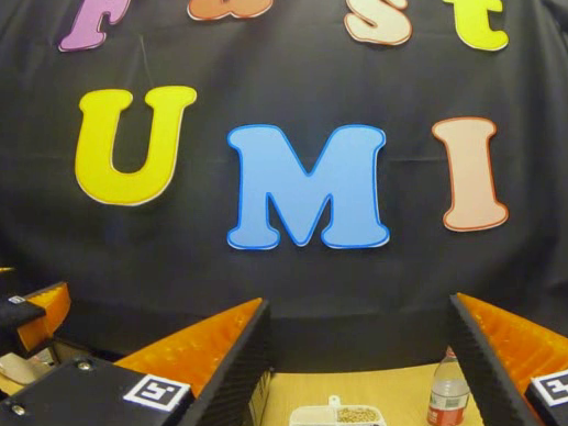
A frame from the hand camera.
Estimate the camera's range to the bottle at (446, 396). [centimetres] Its depth is about 41.1 cm.
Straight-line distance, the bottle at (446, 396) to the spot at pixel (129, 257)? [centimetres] That's roughly 68.9 cm.
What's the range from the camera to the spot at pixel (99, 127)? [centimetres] 75.2 cm or so.
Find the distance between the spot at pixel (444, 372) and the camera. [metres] I'd say 0.423 m.
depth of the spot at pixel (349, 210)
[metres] That's 0.714 m.
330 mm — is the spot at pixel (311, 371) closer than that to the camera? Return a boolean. False
